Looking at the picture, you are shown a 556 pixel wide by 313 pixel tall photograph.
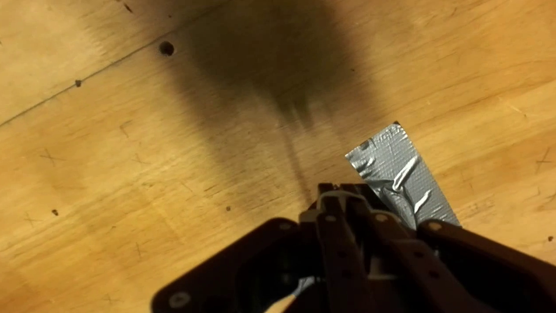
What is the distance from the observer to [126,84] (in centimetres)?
23.3

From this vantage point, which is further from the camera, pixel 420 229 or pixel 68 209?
pixel 68 209

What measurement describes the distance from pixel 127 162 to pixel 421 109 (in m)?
0.234

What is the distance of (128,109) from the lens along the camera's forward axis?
0.787ft

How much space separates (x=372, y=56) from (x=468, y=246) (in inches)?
6.38

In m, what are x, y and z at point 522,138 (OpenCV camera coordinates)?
(0.198, -0.014, 0.263)

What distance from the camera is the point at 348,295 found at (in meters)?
0.078

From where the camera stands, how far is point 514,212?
290mm

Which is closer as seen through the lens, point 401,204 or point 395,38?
point 395,38

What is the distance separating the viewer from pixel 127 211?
0.893 feet

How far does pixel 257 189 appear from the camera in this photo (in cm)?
27.0

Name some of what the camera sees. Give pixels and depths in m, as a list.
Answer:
- wrinkled strip (400, 174): 0.269 m

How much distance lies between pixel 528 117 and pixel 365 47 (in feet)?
0.477

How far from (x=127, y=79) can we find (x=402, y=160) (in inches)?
8.63

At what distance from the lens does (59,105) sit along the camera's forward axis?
0.236 meters

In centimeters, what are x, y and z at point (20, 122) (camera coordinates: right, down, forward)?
(-19.0, -2.5, 24.0)

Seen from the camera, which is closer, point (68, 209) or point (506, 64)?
point (506, 64)

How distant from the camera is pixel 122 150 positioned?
0.252m
